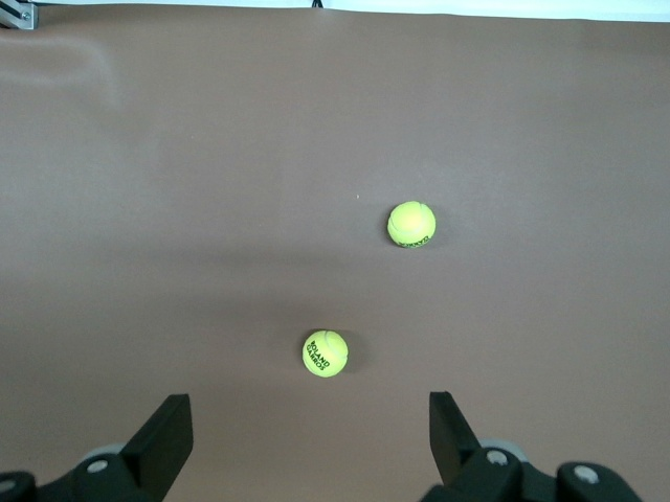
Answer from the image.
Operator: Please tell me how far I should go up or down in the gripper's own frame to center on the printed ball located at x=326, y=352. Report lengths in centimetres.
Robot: Move the gripper 13.5 cm down.
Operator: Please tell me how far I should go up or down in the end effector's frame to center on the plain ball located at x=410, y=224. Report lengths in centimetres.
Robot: The gripper should go 5.2 cm up.
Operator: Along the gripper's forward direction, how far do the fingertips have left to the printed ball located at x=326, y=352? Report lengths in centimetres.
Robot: That'd be 41.3 cm.
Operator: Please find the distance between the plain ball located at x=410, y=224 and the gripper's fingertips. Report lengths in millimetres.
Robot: 429 mm, roughly.
